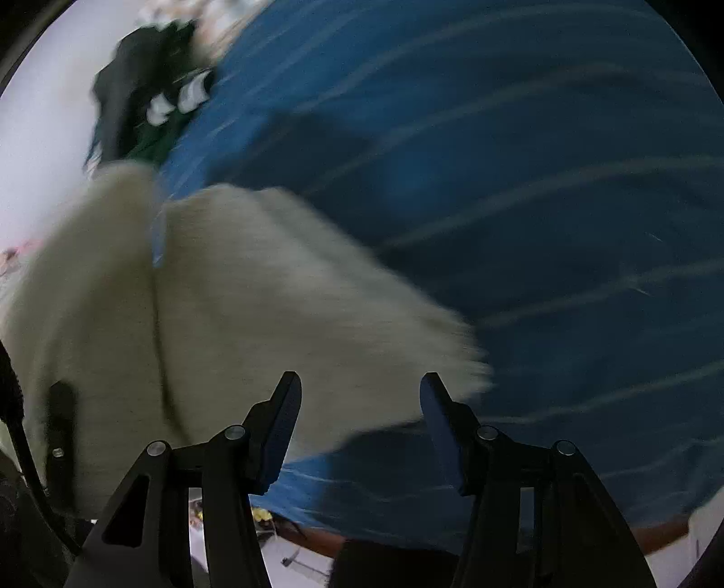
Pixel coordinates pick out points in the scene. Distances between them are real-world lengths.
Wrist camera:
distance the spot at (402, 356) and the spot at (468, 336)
I'd say 4.3 centimeters.
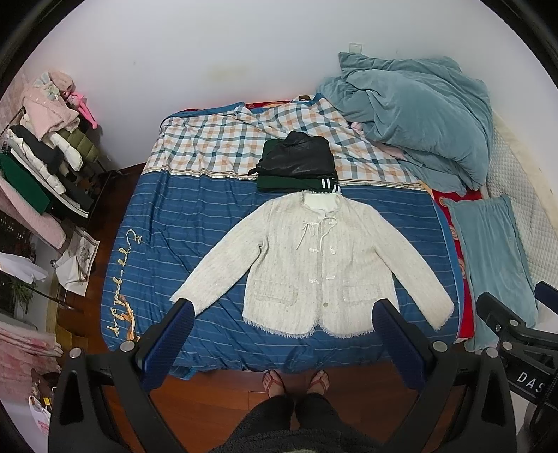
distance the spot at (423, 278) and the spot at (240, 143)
I'd say 101.7 centimeters.
